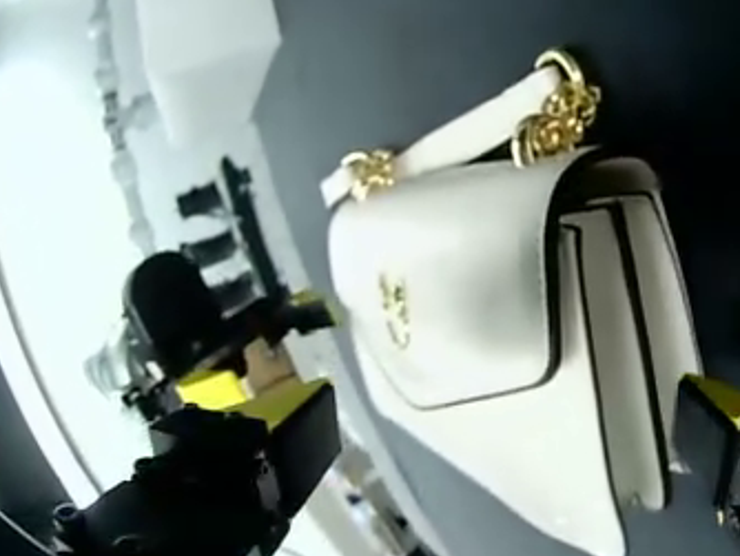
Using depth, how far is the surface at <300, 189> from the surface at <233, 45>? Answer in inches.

Around 7.4 inches, point to point.

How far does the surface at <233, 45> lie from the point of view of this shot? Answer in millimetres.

The depth is 420 millimetres.

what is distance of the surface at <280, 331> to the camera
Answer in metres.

The depth is 0.351 metres.

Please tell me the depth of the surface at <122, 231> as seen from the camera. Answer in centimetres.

About 188.6 centimetres from the camera.

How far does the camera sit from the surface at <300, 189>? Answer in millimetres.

Approximately 547 millimetres.

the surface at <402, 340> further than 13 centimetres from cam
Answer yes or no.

yes

